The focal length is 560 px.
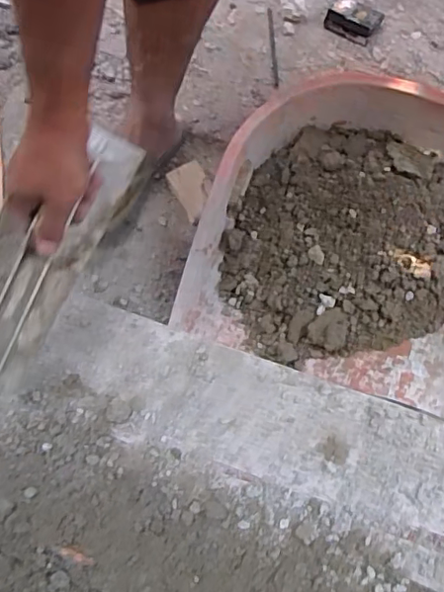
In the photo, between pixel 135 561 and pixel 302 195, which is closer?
pixel 135 561

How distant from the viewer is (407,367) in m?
0.682

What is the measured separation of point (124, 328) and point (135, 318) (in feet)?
0.065

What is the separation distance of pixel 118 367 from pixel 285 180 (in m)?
0.342

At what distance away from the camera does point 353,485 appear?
2.011 ft

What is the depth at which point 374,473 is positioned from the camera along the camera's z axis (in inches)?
24.34

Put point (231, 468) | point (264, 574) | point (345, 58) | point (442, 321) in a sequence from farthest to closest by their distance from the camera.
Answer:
point (345, 58), point (442, 321), point (231, 468), point (264, 574)

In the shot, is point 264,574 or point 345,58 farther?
point 345,58

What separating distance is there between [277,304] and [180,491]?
26.9 centimetres

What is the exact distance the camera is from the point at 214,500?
61.4 centimetres

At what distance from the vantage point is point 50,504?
24.23 inches

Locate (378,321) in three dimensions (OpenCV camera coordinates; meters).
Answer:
(0.204, 0.034, 0.719)

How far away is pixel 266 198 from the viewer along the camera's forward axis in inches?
30.80

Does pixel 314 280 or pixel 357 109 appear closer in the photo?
pixel 314 280

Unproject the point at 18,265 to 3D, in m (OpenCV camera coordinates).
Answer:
(-0.212, -0.032, 0.606)

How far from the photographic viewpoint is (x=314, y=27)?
100.7 centimetres

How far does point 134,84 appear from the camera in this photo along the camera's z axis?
746 millimetres

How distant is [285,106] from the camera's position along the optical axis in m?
0.776

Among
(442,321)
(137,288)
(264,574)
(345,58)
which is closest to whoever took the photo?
(264,574)

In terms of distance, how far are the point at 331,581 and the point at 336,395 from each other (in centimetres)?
20.4

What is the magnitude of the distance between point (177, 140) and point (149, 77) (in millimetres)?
172

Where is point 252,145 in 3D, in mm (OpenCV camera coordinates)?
(44, -207, 780)

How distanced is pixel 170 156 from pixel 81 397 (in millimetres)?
407
